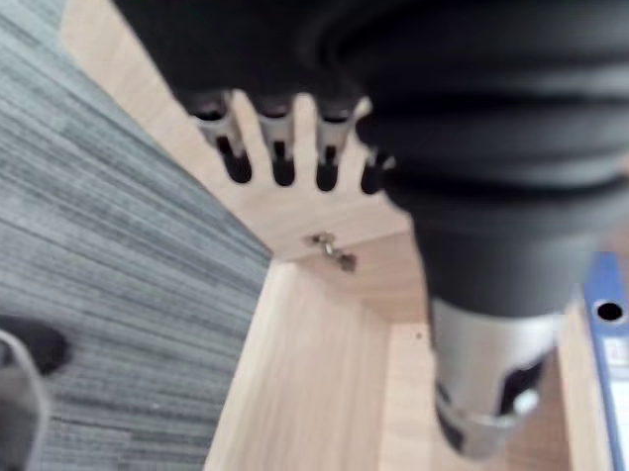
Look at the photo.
Operator: please estimate depth for the spot at (545, 356)
(in meters) Format: JSON
Robot: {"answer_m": 0.045}
Operator: For the spot at (600, 293) and the spot at (240, 262), whose distance to the camera is larger? Format: JSON
Robot: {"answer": "spot at (240, 262)"}
Operator: How far away from the viewer does the spot at (112, 259) sit, in meters? Format: JSON
Robot: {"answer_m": 0.399}
Operator: What's the distance between the spot at (545, 356) and the spot at (240, 262), in meters? Format: JSON
Robot: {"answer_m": 0.514}
Operator: Who's closer to the camera, the spot at (582, 411) or the spot at (92, 88)? Format: JSON
Robot: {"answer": "spot at (582, 411)"}
